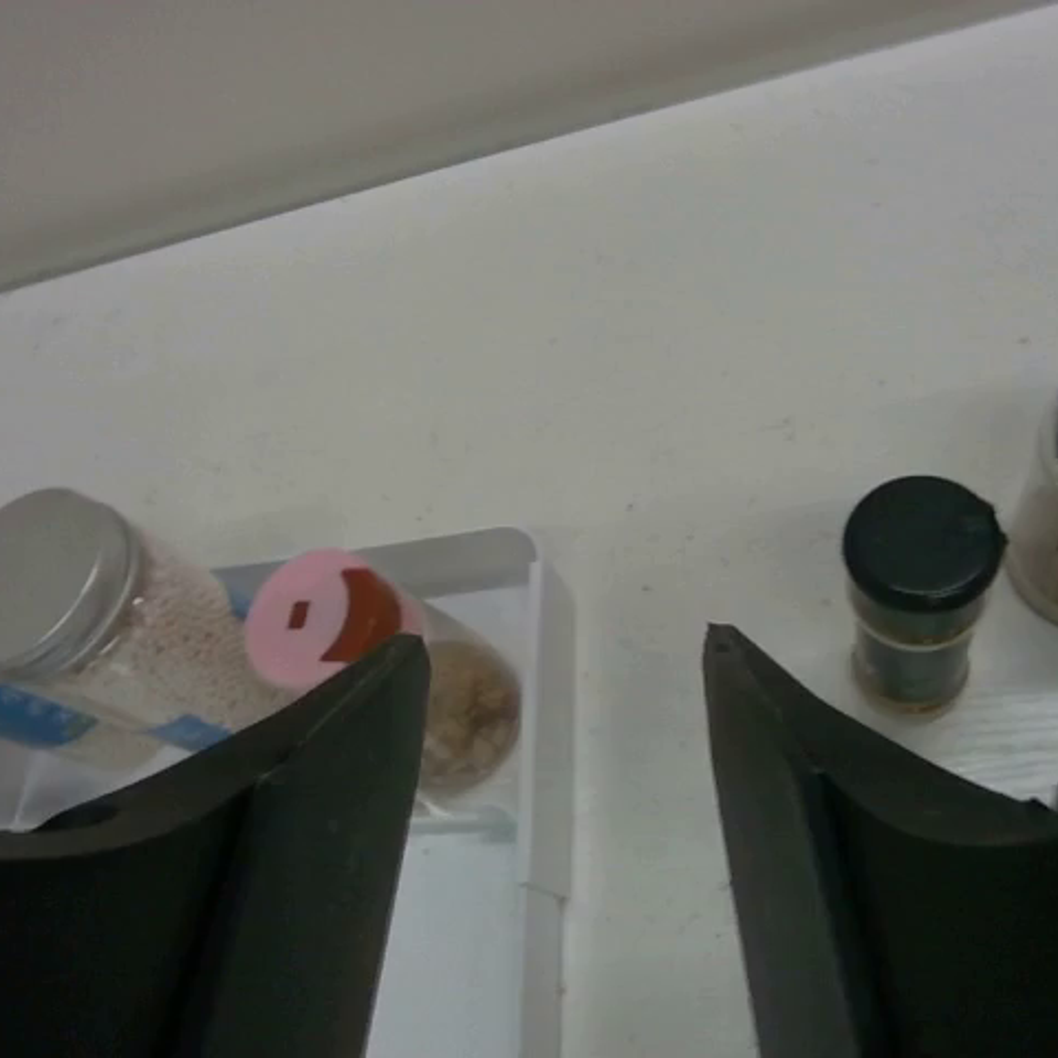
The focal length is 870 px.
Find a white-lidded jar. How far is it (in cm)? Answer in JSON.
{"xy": [67, 605], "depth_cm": 23.8}
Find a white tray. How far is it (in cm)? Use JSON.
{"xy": [468, 990], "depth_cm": 30.2}
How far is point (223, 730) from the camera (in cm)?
30.4
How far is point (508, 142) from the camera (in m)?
0.551
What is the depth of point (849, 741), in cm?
9.2
